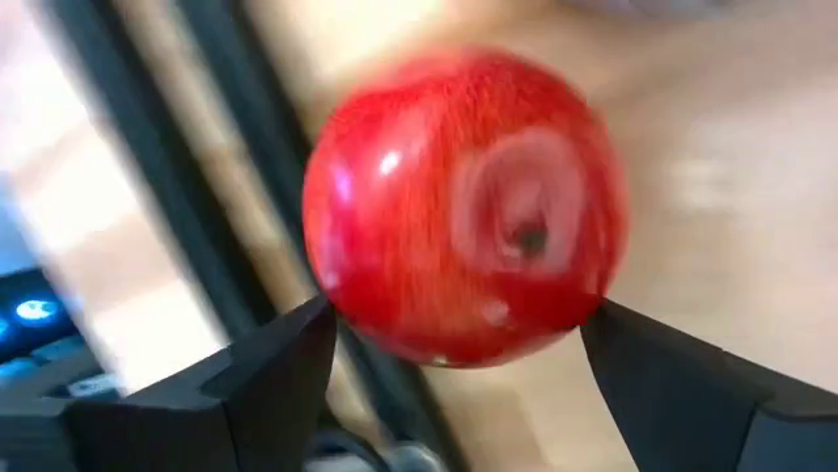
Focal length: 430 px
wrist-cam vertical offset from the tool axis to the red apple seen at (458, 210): 34 mm up
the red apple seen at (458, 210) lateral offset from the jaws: 3 mm left
